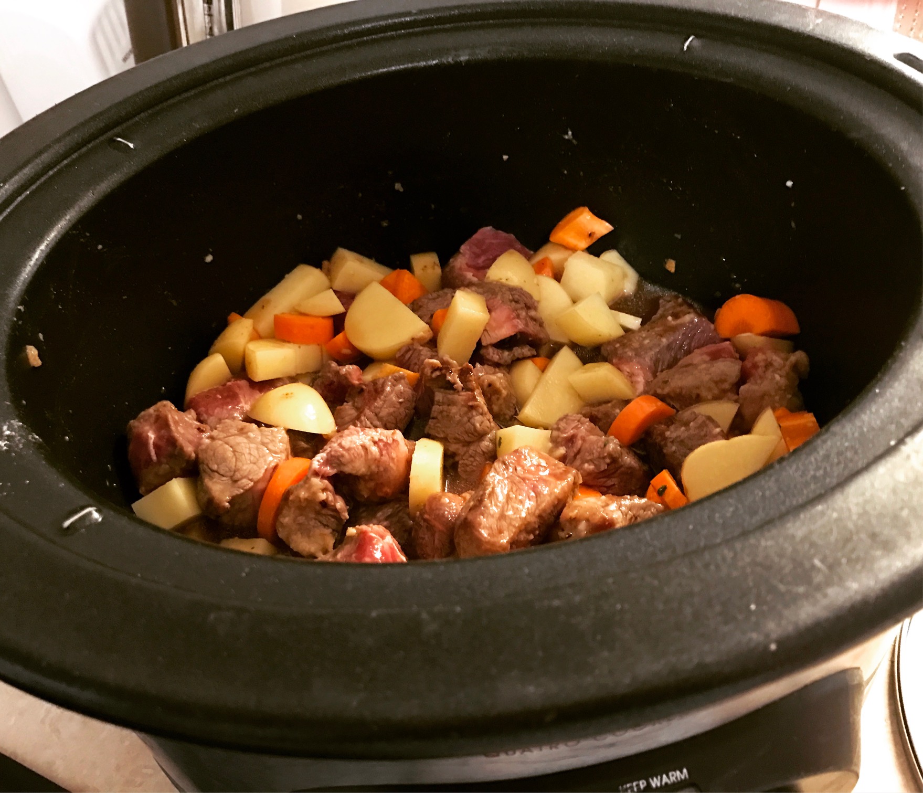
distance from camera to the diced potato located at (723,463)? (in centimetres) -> 38.6 cm
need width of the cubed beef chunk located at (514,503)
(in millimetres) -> 27 mm
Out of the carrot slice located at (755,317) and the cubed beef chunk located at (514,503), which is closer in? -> the cubed beef chunk
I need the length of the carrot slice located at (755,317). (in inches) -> 1.3 in
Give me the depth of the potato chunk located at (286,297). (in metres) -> 0.469 m
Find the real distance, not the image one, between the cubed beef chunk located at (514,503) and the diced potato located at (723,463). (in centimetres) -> 7.9 cm
